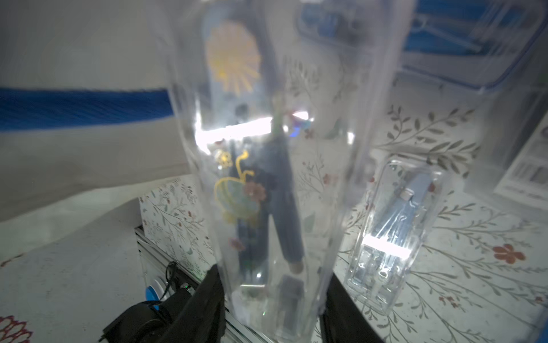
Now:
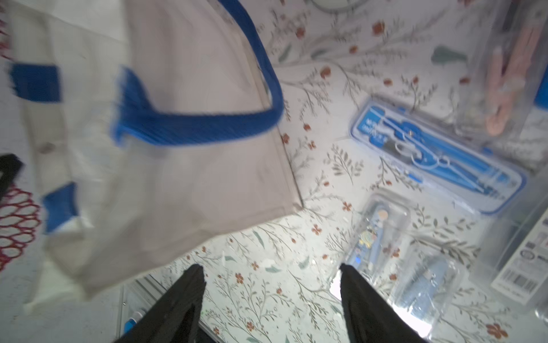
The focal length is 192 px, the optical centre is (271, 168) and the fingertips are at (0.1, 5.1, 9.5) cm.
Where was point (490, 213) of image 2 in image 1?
[493, 86]
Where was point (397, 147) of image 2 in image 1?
[351, 28]
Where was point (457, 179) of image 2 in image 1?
[439, 46]
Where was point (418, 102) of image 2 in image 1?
out of view
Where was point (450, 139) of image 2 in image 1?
out of view
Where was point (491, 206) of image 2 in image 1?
[492, 72]
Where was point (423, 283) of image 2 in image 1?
[400, 205]
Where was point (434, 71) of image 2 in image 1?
out of view
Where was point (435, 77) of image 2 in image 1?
out of view
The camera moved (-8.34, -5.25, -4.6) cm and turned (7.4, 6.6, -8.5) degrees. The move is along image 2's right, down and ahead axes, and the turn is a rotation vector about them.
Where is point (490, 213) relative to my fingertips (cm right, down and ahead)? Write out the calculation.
Same point in image 1: (493, 86)
Lens distortion: small, but non-square pixels can throw off triangulation
Estimated depth: about 18.3 cm
Right of the camera: about 21.0 cm
Down from the camera: about 4.0 cm
From the fingertips = (right, down, depth) - fingertips = (21.0, 4.0, 18.3) - (0.1, 5.1, 9.5) = (20.9, -1.1, 8.8) cm
Between the fingers? no
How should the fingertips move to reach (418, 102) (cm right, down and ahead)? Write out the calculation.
Same point in image 1: out of view, so can't triangulate
Estimated depth: about 22.2 cm
Right of the camera: about 17.1 cm
Down from the camera: about -7.2 cm
From the fingertips = (right, down, depth) - fingertips = (17.1, -7.2, 22.2) - (0.1, 5.1, 9.5) = (17.0, -12.3, 12.7) cm
Between the fingers? no
